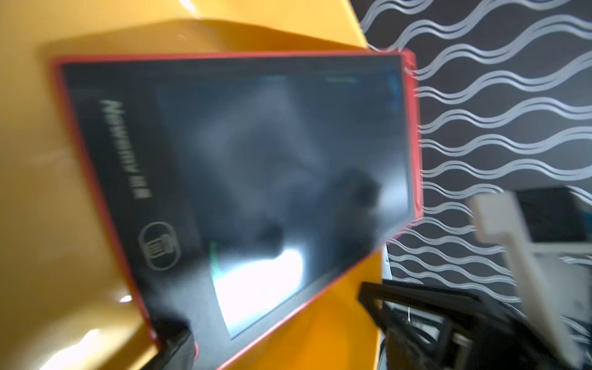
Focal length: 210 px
### Compared with point <338, 140>, is point <153, 103> farther from the camera? Write 1 for yes and 0 for no.
0

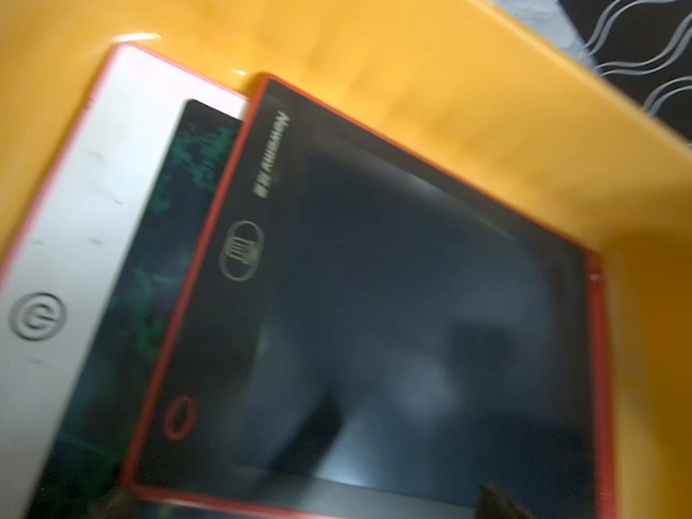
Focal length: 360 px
### Compared with point <224, 196>, is point <494, 417> farther from the camera? Write 1 for yes and 0 for no.
1

